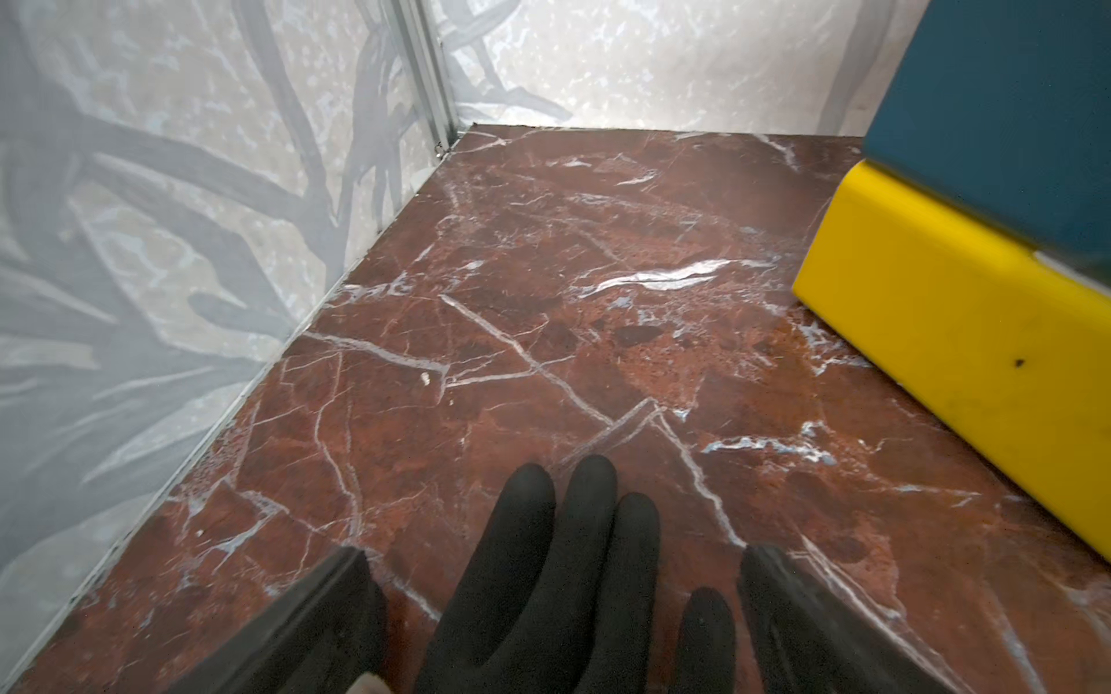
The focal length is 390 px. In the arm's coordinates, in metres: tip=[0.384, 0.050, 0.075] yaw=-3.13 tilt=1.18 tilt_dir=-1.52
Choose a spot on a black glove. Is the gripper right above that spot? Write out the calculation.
Black glove: pixel (576, 541)
Where the gripper would land: (565, 602)
Offset right in the picture ~ 0.004 m
Offset up in the picture ~ 0.018 m
Picture right, in the arm's axes = (cos(yaw), sin(yaw)) = (cos(-3.13), sin(-3.13)) = (-1.000, -0.012)
Picture up, in the arm's axes = (-sin(yaw), cos(yaw)) = (0.012, -1.000)
Move = offset right * picture right + offset up * picture up = 0.004 * (-1.000, -0.012) + 0.018 * (0.012, -1.000) = (-0.004, -0.018) m
Goal = tip + move = (0.384, 0.050) + (-0.004, -0.018) = (0.380, 0.032) m
Length of the move = sqrt((-0.004)**2 + (-0.018)**2) = 0.018 m
Lined up (within 0.02 m)? 0.018 < 0.02, so yes
